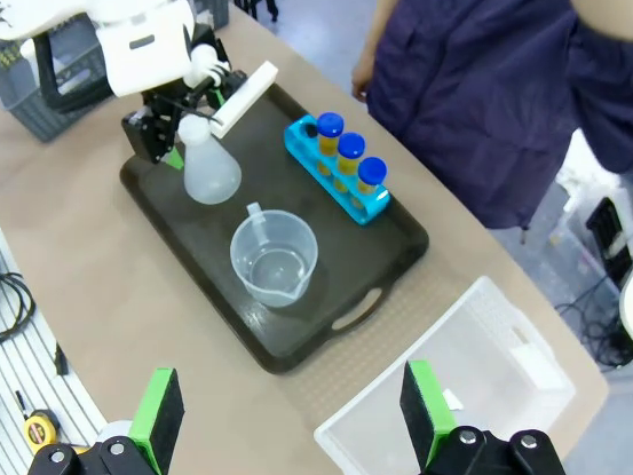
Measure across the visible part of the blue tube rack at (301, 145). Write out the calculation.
Physical size: about 17.2 cm
Opposite edges: (291, 125), (378, 213)
Apparent size = sqrt((378 - 291)^2 + (213 - 125)^2) = 124 px
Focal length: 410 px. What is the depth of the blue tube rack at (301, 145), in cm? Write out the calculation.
Distance = focal length * physical size / apparent size = 410 * 17.2 / 124 = 56.9 cm
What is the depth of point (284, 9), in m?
1.94
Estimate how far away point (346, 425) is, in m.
0.50
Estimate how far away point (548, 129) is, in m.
0.47
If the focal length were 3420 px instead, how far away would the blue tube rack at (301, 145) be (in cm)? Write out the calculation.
Distance = focal length * physical size / apparent size = 3420 * 17.2 / 124 = 474.4 cm
